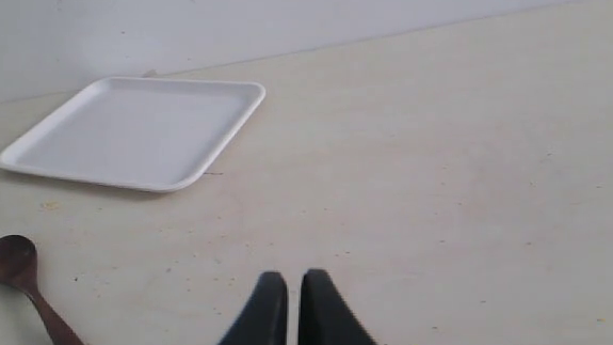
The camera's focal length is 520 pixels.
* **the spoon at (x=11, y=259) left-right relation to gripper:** Left
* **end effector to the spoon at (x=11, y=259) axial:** 11.0 inches
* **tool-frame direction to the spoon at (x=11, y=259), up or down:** Down
